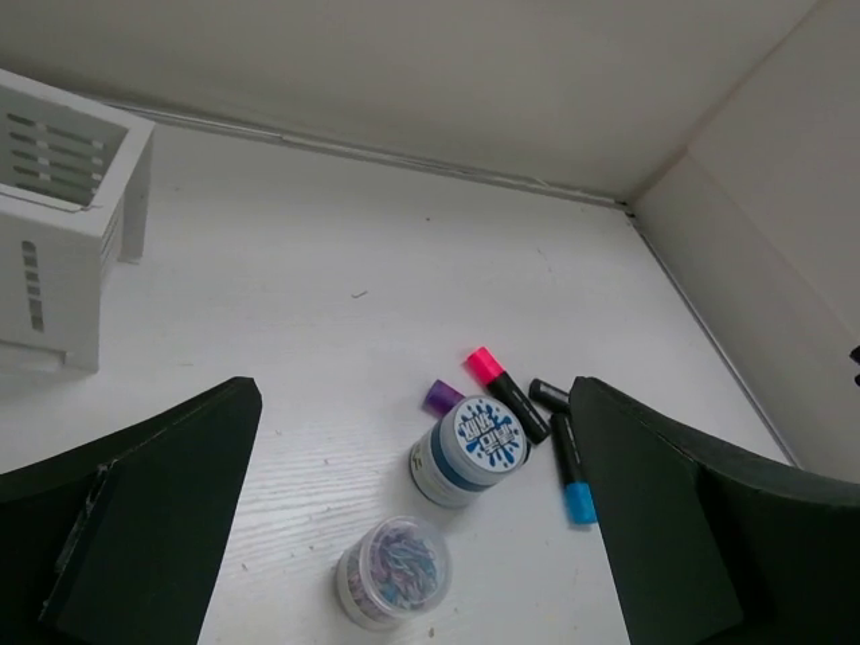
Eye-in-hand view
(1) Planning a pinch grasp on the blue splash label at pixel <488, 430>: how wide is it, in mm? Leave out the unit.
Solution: 59
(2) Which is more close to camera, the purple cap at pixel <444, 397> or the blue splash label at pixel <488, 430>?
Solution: blue splash label
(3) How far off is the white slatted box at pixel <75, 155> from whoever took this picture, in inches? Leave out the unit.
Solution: 12.6
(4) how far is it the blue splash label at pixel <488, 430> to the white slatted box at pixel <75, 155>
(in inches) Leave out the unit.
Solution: 12.7
